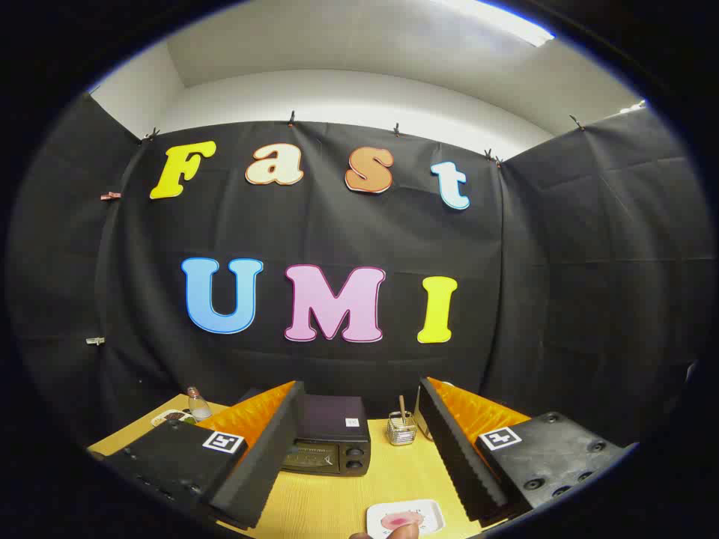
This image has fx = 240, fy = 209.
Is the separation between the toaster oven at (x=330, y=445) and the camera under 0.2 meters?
no
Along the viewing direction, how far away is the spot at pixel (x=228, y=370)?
about 0.754 meters
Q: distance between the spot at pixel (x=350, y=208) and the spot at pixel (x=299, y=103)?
about 0.741 meters
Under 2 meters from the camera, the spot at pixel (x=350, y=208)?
yes
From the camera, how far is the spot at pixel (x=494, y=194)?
about 1.023 meters
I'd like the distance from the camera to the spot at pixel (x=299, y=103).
about 0.892 meters
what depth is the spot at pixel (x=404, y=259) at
about 0.902 meters
